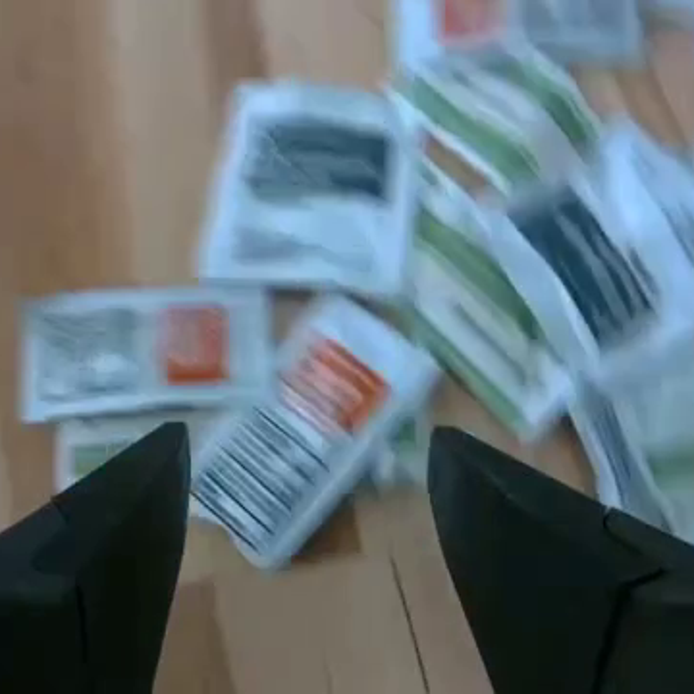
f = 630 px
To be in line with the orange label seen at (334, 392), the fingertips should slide 0.6 cm to the right.
